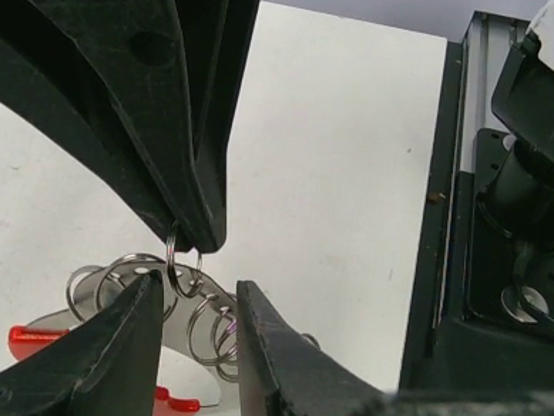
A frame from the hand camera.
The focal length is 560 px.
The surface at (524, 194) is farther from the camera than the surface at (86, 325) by 0.293 m.
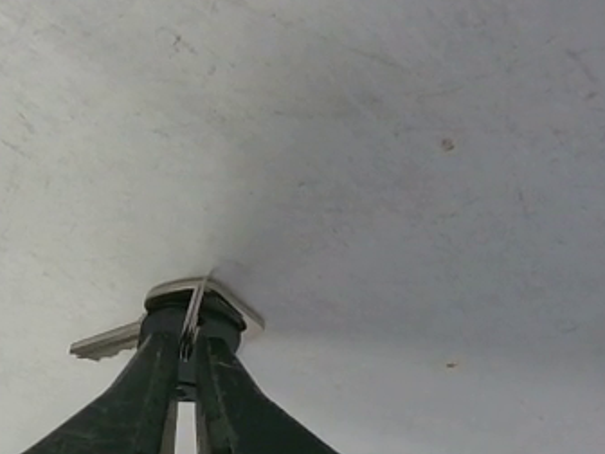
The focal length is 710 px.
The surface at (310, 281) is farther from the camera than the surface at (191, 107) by 0.032 m.
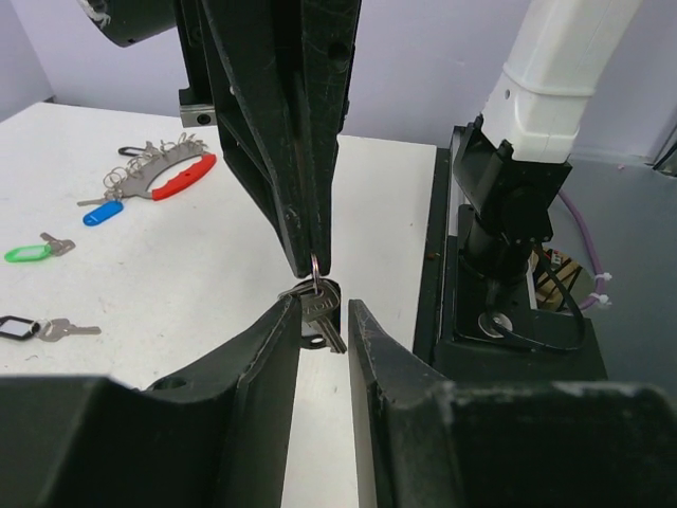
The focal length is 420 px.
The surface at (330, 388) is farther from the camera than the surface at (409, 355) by 0.244 m.
